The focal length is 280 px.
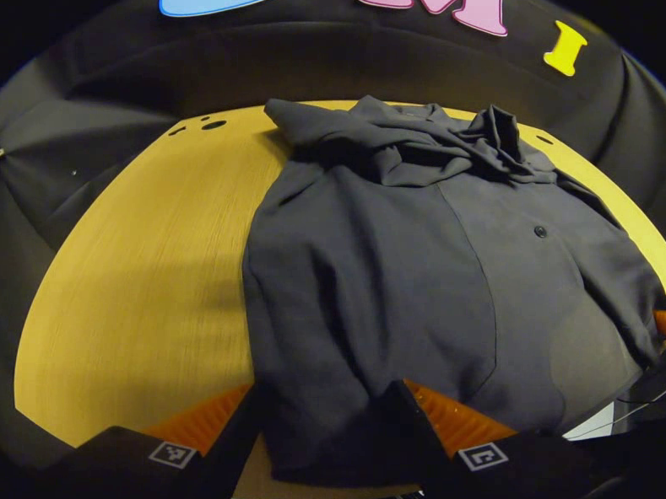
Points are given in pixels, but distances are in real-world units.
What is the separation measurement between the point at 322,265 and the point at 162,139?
0.548m

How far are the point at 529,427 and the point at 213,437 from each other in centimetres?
16.8

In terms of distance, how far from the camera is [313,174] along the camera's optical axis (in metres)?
0.273

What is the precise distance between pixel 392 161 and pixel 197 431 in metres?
0.280

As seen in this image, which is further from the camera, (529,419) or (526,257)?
(526,257)

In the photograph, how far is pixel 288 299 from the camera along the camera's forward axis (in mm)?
167

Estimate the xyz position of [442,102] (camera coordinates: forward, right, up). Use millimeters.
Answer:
(571, 284, 448)

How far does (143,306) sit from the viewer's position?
0.538 feet

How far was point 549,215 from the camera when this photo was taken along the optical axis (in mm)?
228

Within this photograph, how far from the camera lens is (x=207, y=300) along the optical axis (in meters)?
0.169

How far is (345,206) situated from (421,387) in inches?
6.76

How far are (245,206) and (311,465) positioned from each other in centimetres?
24.0

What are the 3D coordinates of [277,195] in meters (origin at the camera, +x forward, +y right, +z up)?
(0.250, -0.053, 0.060)

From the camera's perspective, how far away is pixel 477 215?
0.741 feet

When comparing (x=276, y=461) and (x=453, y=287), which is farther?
(x=453, y=287)

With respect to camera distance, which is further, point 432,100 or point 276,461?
point 432,100

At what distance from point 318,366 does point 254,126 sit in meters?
0.478

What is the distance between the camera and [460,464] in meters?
0.050

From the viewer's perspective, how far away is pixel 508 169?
9.93 inches

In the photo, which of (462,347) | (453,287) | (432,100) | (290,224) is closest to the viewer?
(462,347)

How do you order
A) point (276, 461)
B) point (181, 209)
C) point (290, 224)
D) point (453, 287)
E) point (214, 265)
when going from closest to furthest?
point (276, 461)
point (453, 287)
point (214, 265)
point (290, 224)
point (181, 209)

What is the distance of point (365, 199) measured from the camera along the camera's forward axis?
0.763ft

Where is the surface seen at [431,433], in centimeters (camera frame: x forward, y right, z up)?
(7.5, 3.8, -7.8)
